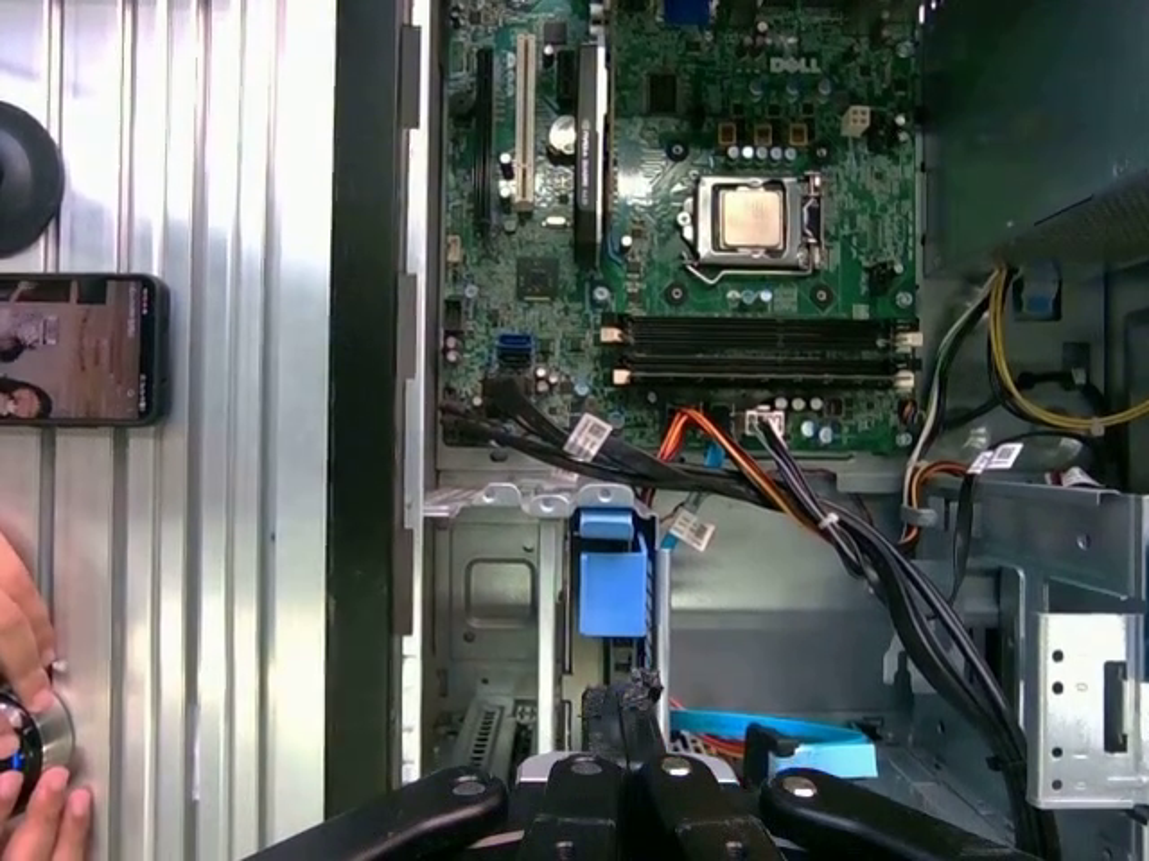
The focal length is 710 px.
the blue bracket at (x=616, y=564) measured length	39 millimeters
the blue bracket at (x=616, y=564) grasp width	23 millimeters
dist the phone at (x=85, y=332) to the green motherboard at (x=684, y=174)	320 millimeters
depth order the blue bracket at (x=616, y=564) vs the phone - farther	The phone
